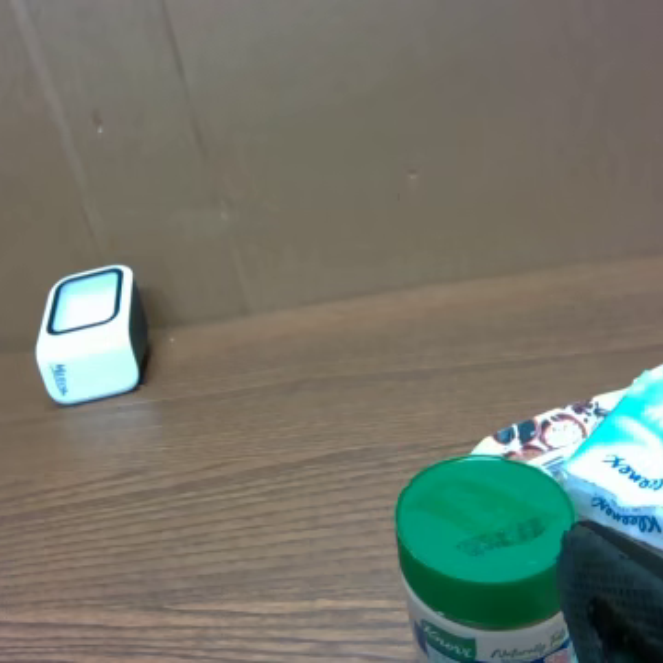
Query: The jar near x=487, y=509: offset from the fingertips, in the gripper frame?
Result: right: 78 millimeters, then down: 82 millimeters, then forward: 102 millimeters
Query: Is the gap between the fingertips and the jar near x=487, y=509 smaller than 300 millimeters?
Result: yes
